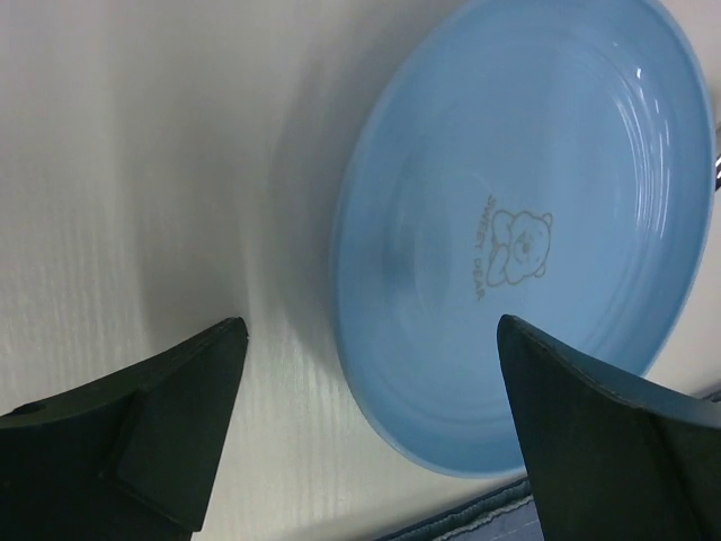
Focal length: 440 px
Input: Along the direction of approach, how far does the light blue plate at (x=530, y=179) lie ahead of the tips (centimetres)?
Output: about 6.7 cm
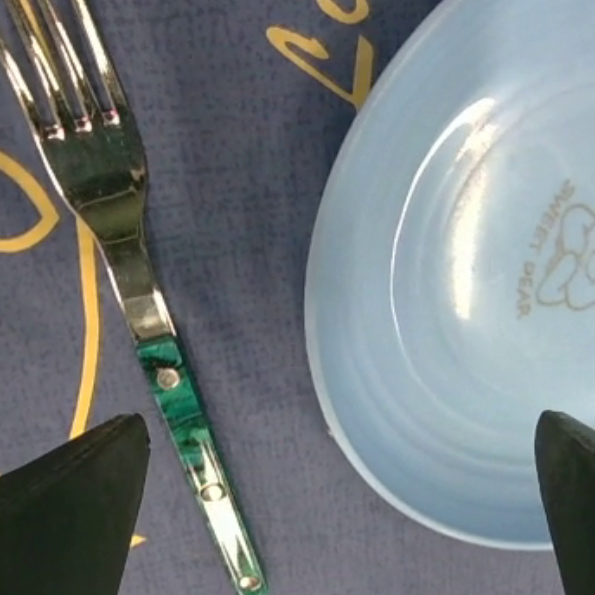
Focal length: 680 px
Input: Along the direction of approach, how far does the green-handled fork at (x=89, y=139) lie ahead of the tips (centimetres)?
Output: about 6.4 cm
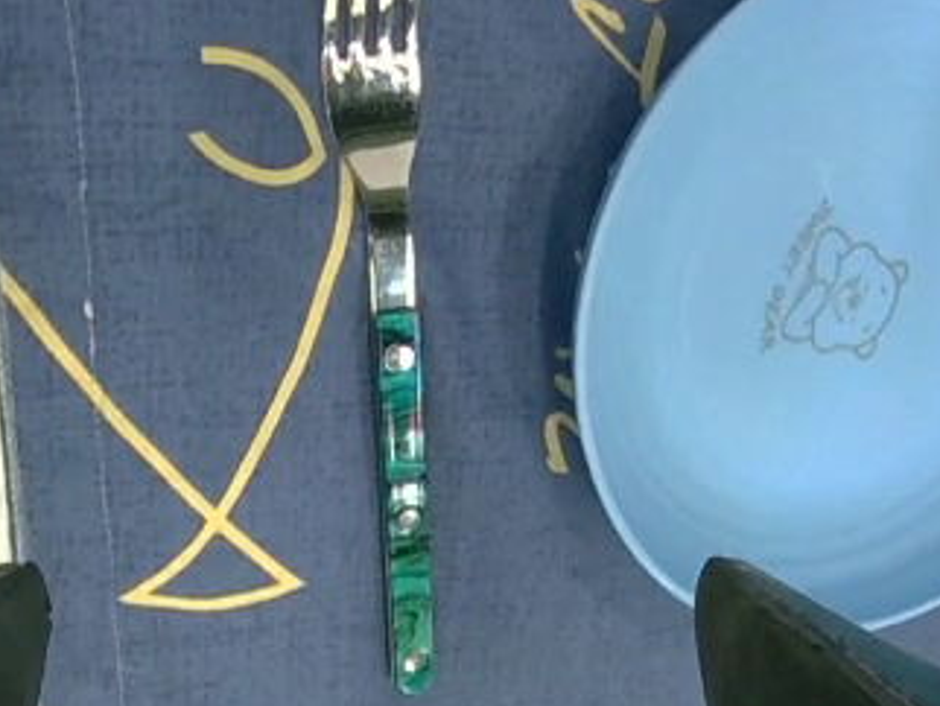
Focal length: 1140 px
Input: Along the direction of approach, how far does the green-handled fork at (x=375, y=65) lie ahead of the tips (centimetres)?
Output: about 15.7 cm
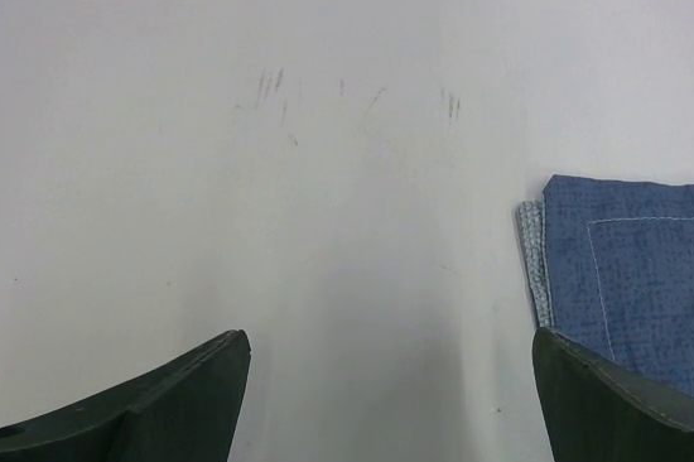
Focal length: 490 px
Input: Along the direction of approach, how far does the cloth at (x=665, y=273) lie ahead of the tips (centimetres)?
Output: about 5.1 cm
